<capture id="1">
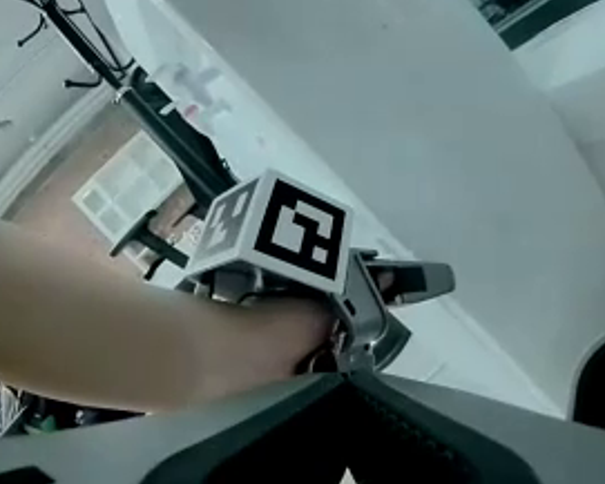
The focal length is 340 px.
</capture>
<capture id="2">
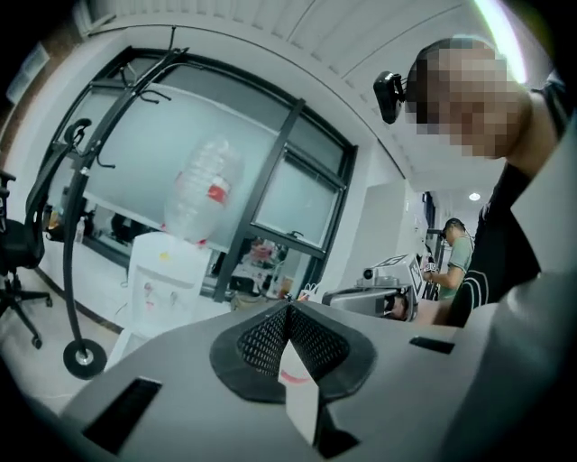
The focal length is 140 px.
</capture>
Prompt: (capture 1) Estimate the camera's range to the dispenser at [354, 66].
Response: 26.9 cm.

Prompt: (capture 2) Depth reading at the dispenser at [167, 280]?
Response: 39.6 cm.

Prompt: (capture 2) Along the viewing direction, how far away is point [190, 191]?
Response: 45.4 cm.

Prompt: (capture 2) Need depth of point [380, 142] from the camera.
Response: 142.9 cm.

